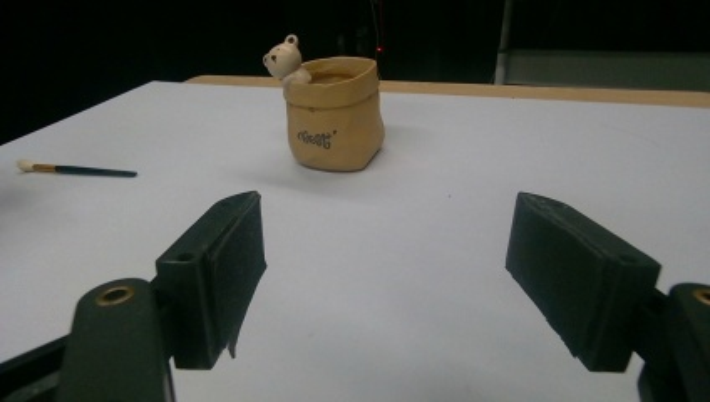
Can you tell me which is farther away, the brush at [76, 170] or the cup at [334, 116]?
The brush

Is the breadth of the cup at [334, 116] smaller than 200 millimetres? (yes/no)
Yes

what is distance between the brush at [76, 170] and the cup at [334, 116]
300 millimetres

